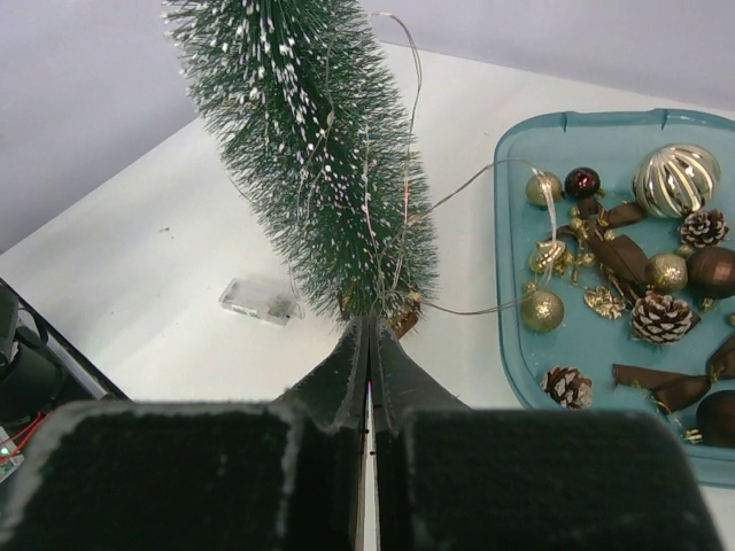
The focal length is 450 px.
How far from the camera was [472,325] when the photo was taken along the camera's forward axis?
43.3 cm

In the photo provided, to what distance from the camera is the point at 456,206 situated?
0.537 meters

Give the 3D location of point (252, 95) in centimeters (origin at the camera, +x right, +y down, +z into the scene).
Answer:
(-5.3, -8.0, 19.7)

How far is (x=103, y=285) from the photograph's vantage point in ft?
1.758

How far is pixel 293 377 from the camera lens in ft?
1.390

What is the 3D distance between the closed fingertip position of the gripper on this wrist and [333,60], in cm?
12.1

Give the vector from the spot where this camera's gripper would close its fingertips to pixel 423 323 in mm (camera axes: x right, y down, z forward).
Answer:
(51, 27, 292)

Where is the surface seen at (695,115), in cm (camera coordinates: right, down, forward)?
(33.1, -16.7, 45.5)

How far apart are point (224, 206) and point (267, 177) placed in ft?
1.261

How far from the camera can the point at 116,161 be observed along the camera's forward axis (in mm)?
720

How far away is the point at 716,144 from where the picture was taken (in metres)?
0.445

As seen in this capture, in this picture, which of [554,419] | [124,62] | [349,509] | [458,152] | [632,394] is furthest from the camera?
[124,62]

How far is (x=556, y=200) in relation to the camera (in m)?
0.502

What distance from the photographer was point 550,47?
680 millimetres

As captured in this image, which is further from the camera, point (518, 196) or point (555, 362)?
point (518, 196)

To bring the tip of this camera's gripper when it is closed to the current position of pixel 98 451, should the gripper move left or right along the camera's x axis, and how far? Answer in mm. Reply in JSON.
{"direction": "left", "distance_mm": 19}

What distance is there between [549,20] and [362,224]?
1.918ft

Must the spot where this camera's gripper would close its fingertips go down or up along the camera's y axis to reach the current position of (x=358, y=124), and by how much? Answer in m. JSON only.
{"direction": "up", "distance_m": 0.092}

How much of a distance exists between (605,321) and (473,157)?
0.278 meters

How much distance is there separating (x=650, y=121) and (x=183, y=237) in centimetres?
55.7

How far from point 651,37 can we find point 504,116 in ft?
0.688

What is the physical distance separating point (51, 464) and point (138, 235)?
62.4 centimetres

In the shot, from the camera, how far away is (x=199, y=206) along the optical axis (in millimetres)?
605

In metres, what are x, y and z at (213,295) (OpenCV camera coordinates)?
(-0.179, 0.019, 0.502)

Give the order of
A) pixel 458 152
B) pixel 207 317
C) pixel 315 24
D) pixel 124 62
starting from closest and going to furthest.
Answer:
pixel 315 24 → pixel 207 317 → pixel 458 152 → pixel 124 62

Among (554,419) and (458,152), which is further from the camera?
(458,152)

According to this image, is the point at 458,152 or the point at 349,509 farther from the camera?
the point at 458,152
